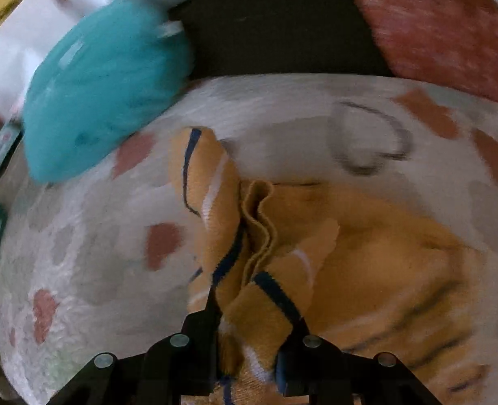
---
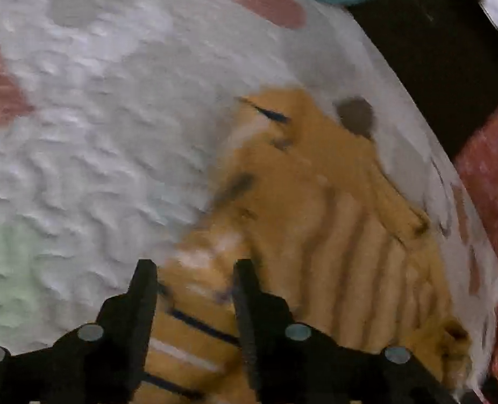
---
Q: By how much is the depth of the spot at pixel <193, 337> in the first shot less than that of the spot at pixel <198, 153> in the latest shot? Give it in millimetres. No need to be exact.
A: 145 millimeters
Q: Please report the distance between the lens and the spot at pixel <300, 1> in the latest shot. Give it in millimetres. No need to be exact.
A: 345 millimeters
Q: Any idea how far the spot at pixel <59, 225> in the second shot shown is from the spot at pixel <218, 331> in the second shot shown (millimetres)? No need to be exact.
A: 107 millimeters
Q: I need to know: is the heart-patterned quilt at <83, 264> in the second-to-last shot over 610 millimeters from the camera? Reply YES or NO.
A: NO
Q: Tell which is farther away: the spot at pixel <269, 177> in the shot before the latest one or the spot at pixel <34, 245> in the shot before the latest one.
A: the spot at pixel <34, 245> in the shot before the latest one
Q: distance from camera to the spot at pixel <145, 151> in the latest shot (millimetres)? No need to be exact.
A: 196 millimeters
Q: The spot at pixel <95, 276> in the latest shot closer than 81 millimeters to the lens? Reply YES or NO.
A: NO
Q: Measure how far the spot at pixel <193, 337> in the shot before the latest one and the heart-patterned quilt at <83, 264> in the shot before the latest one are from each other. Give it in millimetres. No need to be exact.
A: 328 millimeters
